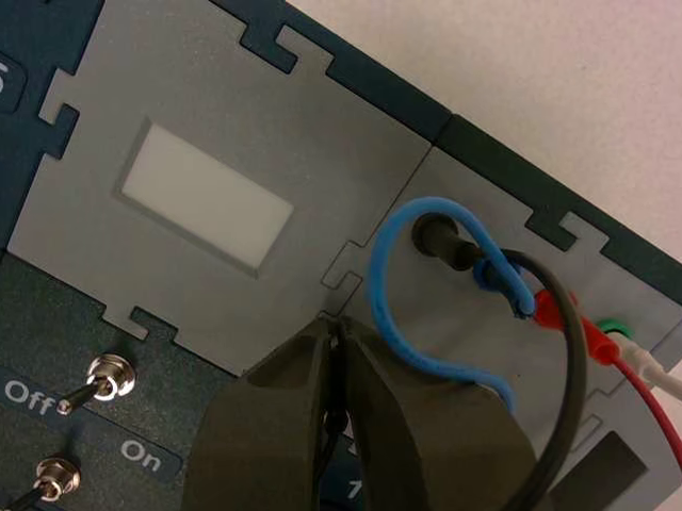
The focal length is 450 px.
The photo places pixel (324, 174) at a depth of 135 millimeters.
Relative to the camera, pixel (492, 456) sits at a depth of 71 millimeters.
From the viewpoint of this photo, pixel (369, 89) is 128 millimeters away.
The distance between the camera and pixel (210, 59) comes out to 124 millimeters.
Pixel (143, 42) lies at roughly 122 millimeters from the camera.
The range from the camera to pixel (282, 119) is 130 millimeters.
